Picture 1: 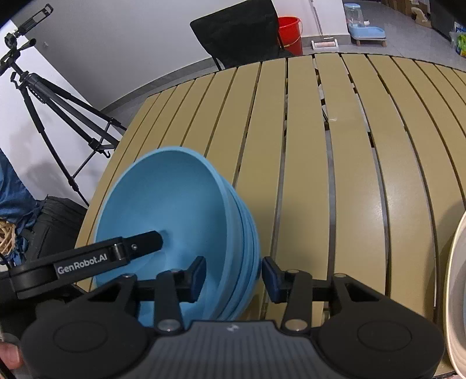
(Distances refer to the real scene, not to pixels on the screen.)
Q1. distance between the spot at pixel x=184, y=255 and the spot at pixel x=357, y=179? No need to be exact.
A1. 0.20m

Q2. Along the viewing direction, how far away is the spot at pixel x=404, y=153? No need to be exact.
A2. 0.20m

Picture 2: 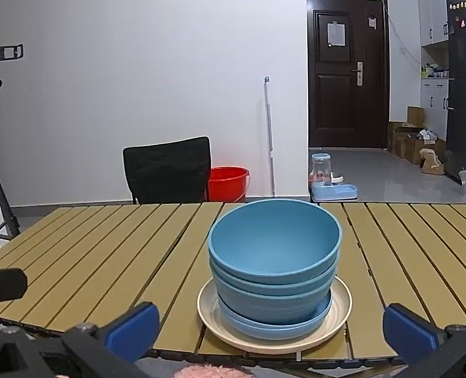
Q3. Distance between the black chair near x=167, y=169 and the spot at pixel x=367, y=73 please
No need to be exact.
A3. 3.51m

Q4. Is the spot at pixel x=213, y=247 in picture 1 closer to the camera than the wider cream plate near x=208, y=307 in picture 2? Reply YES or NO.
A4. YES

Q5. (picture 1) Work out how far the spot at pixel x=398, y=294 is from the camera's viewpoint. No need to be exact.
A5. 0.15m

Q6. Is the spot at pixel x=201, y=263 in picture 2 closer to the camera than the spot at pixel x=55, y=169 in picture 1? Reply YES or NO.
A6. YES

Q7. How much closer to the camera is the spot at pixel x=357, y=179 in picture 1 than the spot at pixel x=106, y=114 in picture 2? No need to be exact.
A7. 1.99m

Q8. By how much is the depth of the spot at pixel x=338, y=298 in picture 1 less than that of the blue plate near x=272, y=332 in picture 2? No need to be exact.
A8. 0.27m

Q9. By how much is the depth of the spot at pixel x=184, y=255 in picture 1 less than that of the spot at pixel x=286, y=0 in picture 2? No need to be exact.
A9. 1.65m

